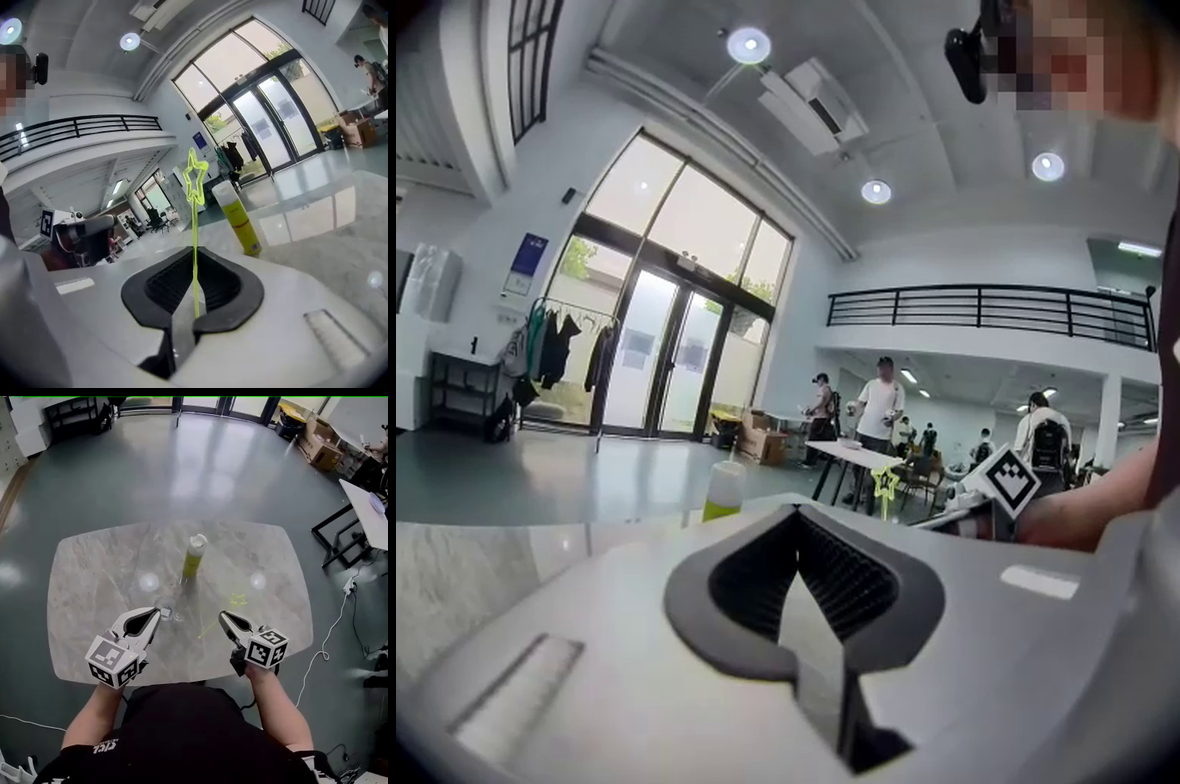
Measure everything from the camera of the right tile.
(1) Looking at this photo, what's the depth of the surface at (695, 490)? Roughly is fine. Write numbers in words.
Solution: Seven feet
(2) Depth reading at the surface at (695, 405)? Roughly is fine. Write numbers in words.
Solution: Eleven feet
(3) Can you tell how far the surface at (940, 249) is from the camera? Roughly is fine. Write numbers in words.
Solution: Eleven feet
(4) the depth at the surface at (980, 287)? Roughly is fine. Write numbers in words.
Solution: Ten feet
